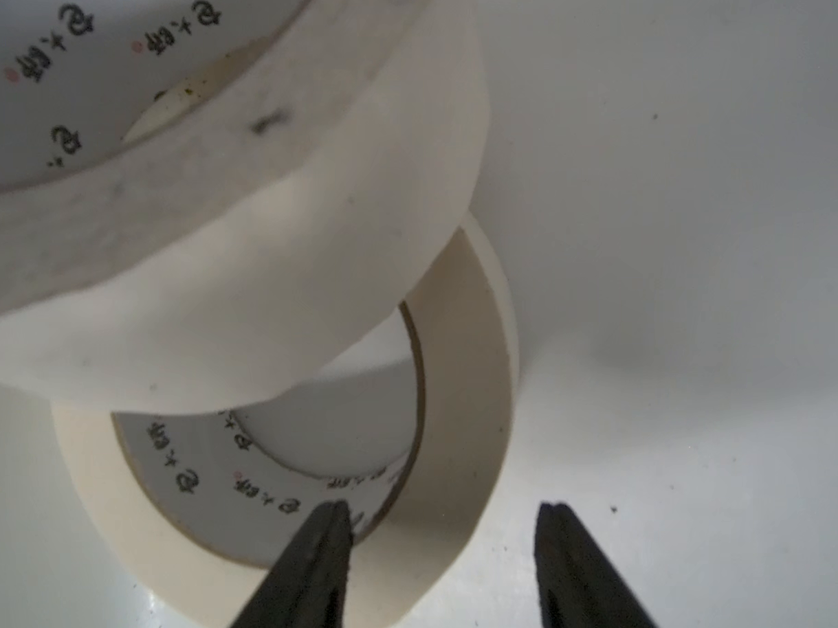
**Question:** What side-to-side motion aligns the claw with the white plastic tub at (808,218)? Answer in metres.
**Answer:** 0.090 to the right

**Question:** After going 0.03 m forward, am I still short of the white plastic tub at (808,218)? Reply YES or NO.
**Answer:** YES.

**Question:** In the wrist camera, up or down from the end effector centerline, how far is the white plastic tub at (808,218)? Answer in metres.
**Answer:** 0.046 up

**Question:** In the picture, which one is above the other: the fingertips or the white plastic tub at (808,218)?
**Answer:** The white plastic tub at (808,218).

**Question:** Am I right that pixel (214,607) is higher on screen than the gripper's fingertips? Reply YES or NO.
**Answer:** NO.

